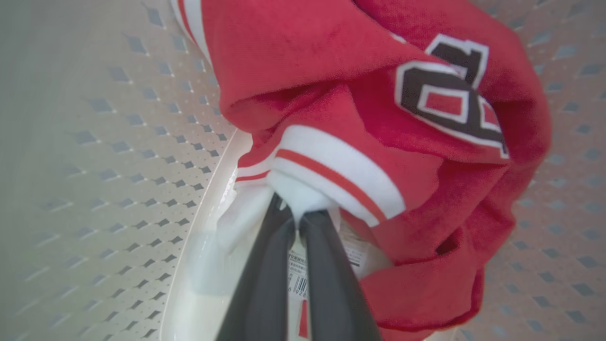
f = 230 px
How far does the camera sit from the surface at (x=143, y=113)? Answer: Roughly 4.2 in.
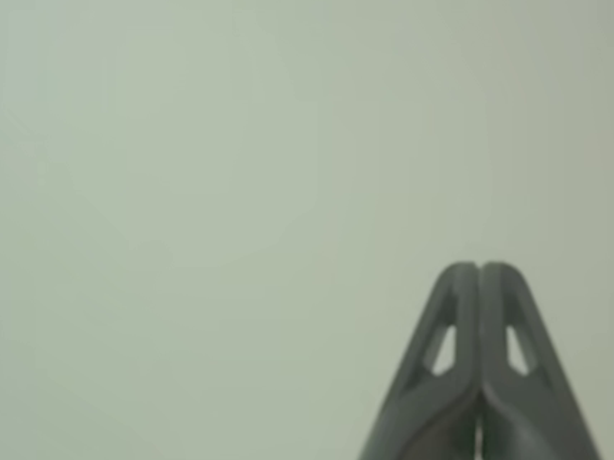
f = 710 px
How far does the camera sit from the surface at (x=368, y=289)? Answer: Roughly 32.5 in.
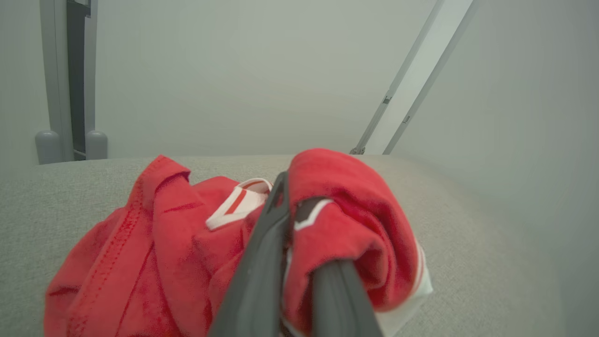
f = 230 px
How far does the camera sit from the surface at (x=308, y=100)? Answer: Roughly 31.8 in.
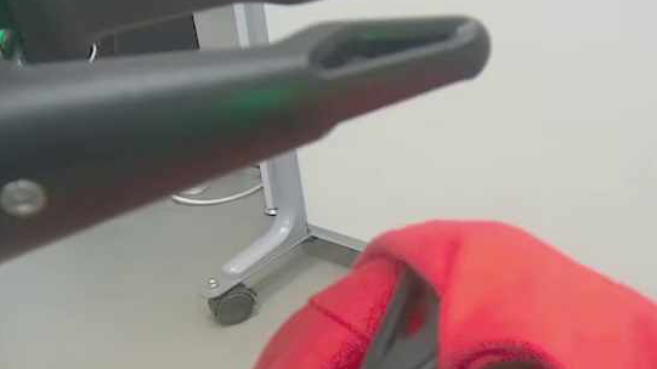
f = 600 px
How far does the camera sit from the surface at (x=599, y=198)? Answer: Roughly 25.3 in.
